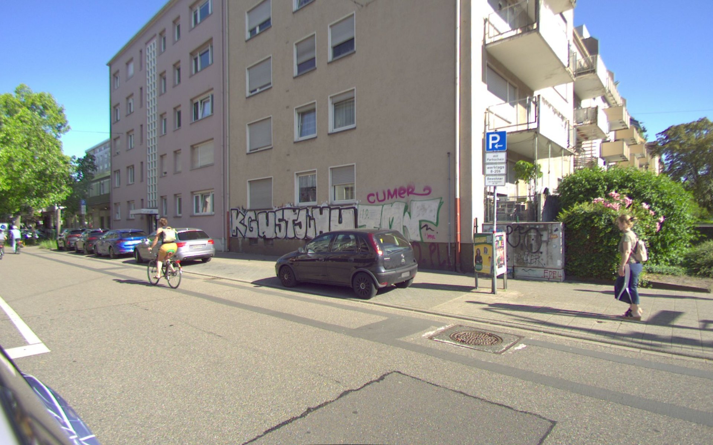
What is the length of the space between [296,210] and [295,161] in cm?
204

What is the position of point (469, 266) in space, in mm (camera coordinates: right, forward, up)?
(3431, 10731, -1281)

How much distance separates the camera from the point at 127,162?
3003cm

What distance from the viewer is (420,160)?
11797mm

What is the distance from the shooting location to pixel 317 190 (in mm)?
14979

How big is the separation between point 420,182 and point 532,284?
4647 mm

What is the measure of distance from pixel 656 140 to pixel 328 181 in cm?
6056

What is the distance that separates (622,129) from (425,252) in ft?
114

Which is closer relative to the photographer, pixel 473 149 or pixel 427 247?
pixel 473 149

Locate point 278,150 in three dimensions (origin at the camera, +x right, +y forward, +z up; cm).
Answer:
(-325, 1669, 312)

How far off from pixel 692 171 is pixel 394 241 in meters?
63.5

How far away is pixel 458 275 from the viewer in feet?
33.6

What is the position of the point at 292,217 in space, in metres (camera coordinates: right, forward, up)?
(-2.55, 16.04, 0.16)

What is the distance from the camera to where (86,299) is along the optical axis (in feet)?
26.1

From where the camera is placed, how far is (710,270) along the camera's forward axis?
27.1 ft

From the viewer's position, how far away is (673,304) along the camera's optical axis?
645 cm

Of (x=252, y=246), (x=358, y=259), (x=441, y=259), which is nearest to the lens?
(x=358, y=259)

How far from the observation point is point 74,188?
3175 cm

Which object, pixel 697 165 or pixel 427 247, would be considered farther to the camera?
pixel 697 165

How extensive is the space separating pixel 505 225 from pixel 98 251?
20.8m

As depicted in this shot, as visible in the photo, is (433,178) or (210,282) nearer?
(210,282)

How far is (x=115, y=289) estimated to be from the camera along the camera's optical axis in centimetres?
935

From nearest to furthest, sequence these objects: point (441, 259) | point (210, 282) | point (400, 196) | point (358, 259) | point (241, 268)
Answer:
1. point (358, 259)
2. point (210, 282)
3. point (441, 259)
4. point (400, 196)
5. point (241, 268)
